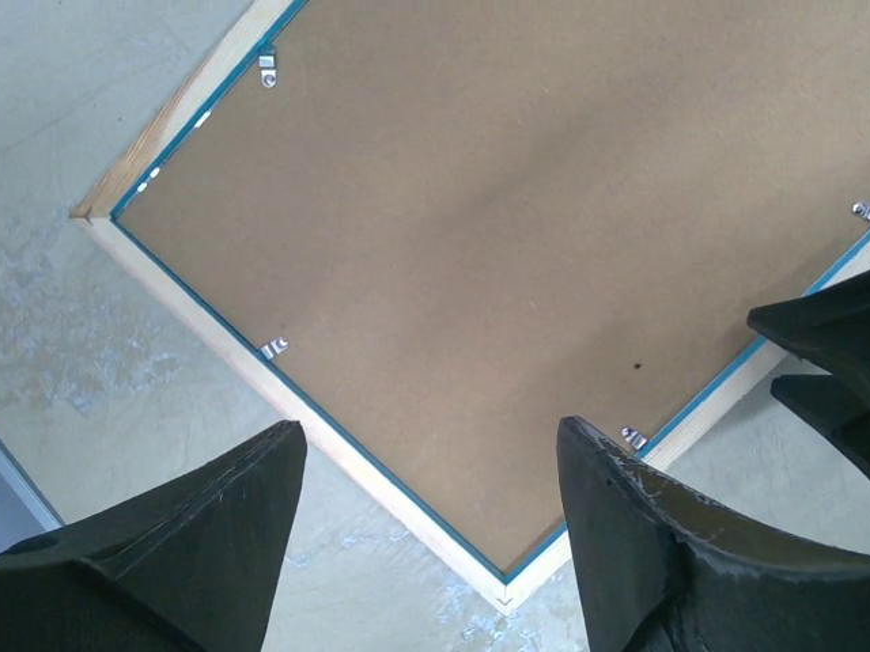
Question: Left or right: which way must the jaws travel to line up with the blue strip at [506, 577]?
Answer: right

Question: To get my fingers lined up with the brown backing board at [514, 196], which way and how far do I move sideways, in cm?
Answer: 3.8 cm right

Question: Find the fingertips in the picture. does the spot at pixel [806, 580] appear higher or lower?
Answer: lower

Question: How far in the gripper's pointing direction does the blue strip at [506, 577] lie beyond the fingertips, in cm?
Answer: 4.9 cm

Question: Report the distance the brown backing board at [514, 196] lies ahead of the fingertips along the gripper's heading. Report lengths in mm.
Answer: 198 mm

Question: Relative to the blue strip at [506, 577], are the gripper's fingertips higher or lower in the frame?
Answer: higher

